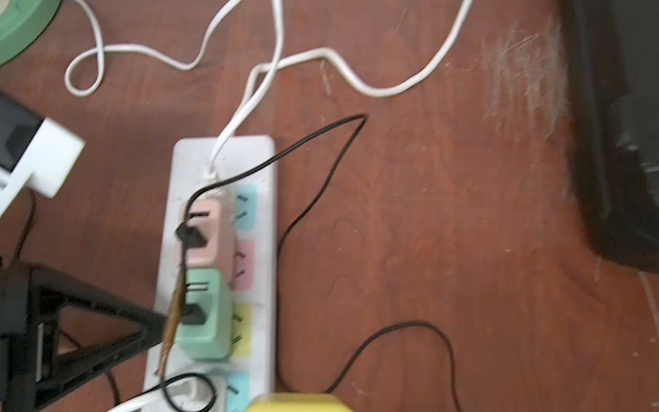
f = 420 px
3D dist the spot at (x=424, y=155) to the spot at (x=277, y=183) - 123 mm.
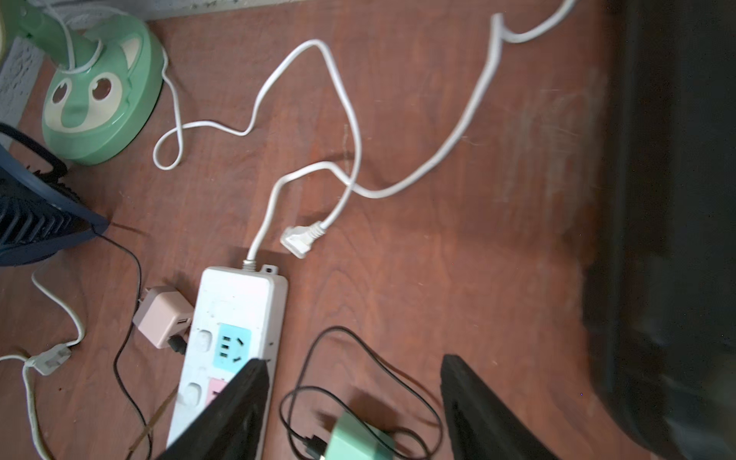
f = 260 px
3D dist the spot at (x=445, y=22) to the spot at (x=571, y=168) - 174 mm.
